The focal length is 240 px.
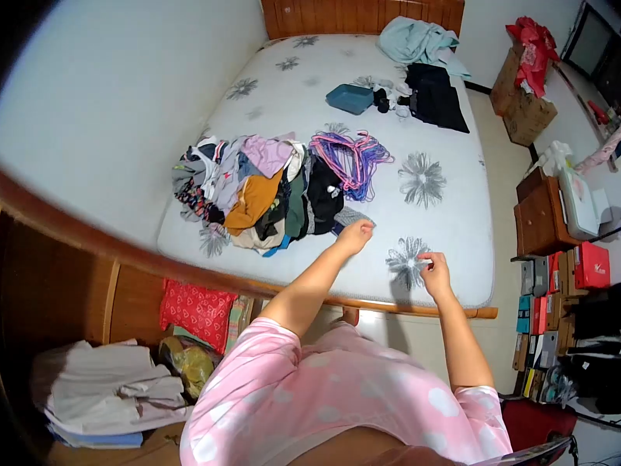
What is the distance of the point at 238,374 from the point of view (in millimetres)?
248

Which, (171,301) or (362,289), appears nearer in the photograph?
(362,289)

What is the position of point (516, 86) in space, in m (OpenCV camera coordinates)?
(1.754, -1.333, 1.176)

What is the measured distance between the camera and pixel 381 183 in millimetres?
1070

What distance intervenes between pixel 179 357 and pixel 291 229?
1009 millimetres

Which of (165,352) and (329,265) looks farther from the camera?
(165,352)

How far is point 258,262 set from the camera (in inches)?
41.74

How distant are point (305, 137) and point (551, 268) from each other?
1695mm

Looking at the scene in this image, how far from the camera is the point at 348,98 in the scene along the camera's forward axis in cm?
129.8

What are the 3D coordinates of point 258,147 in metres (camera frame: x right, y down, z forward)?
(-0.204, -0.330, 0.869)

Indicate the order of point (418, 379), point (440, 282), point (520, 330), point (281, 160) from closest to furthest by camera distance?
1. point (418, 379)
2. point (440, 282)
3. point (281, 160)
4. point (520, 330)

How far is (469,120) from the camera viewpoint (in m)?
1.093

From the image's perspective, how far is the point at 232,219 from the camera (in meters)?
1.040

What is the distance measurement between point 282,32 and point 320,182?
6.073ft

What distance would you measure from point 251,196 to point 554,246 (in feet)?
5.636

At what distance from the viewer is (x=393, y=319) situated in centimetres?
131.8

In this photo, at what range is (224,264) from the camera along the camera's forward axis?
1.101m

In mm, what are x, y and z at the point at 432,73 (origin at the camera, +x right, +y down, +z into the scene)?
(784, -1089, 1176)

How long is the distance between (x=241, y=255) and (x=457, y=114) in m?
1.436

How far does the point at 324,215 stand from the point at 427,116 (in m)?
0.868

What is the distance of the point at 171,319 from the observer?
1.208 m

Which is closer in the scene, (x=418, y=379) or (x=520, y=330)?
(x=418, y=379)

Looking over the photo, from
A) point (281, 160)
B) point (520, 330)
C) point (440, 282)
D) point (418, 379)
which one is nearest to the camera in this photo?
point (418, 379)
